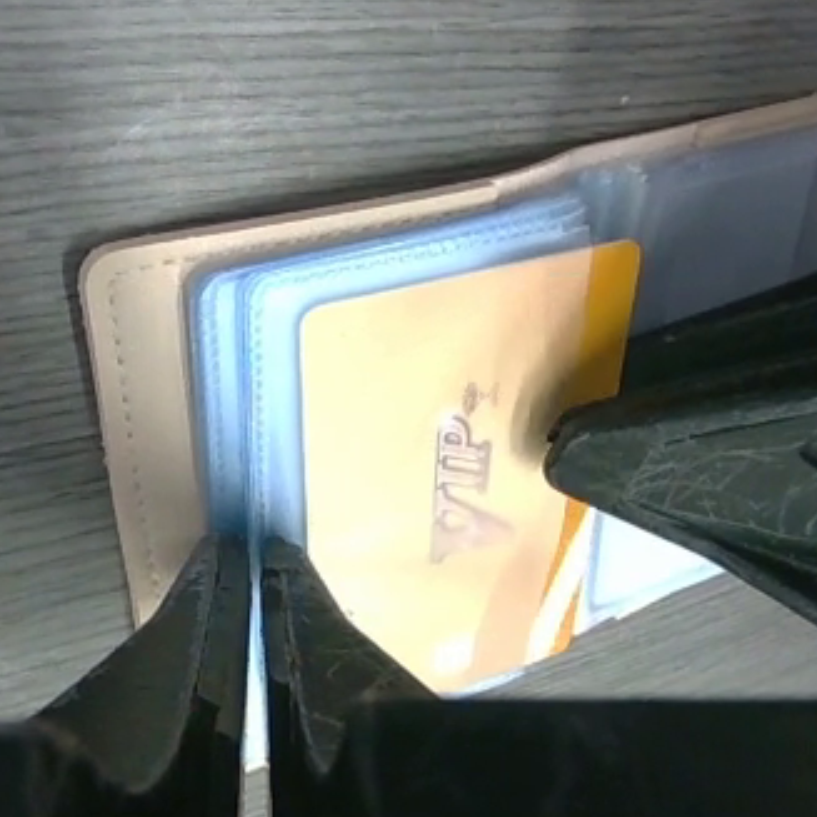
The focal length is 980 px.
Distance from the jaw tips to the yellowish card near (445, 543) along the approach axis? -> Approx. 0.9 cm
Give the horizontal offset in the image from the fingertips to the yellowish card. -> 3.2 cm right
